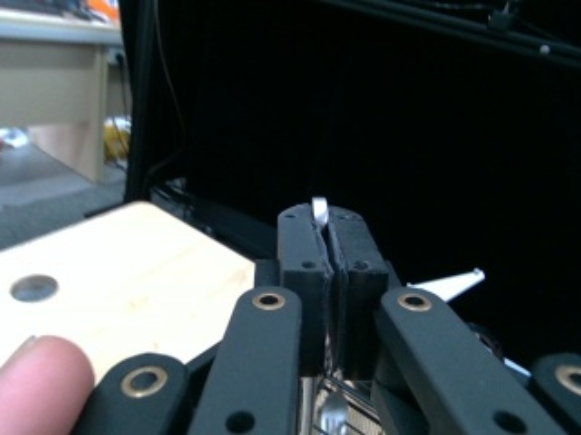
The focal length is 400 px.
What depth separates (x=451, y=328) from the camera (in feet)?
0.213

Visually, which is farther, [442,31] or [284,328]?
[442,31]

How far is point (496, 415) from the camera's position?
49 mm

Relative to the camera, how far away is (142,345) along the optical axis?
0.430 m

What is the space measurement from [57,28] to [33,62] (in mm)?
160

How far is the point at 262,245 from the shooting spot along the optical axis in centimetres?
148.1

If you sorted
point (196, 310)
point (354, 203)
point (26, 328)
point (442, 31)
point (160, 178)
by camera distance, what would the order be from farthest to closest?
point (160, 178)
point (354, 203)
point (442, 31)
point (196, 310)
point (26, 328)

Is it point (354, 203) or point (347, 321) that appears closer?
point (347, 321)

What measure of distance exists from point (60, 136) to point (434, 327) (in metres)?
2.323

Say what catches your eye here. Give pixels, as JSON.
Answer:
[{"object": "thin metal strip", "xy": [318, 211]}]

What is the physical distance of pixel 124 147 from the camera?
218.9cm

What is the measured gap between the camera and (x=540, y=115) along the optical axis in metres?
0.909

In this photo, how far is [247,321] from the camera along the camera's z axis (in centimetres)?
6.6

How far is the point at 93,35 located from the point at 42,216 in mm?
786

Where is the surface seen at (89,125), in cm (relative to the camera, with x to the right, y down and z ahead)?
(-95.2, -43.5, 184.5)

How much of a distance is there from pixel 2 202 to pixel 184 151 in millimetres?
822

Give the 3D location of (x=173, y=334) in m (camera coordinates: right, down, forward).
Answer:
(-0.136, 0.136, 0.454)

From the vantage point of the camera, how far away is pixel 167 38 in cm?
136.1
